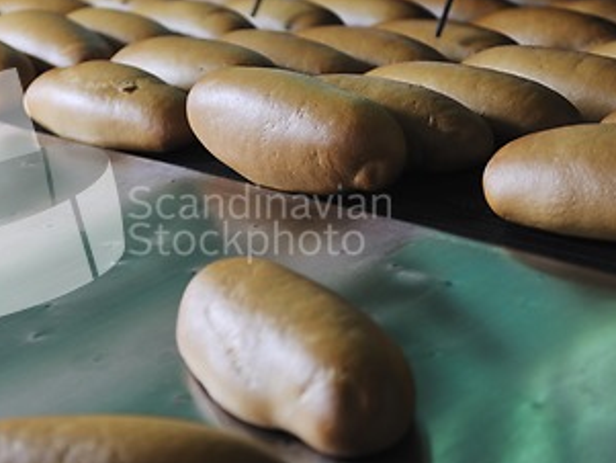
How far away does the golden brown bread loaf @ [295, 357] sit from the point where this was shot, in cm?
around 162 centimeters
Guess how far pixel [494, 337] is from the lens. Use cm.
around 175 centimeters
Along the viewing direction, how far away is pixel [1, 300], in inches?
around 75 inches
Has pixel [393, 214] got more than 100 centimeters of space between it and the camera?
yes
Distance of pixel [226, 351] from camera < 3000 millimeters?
yes
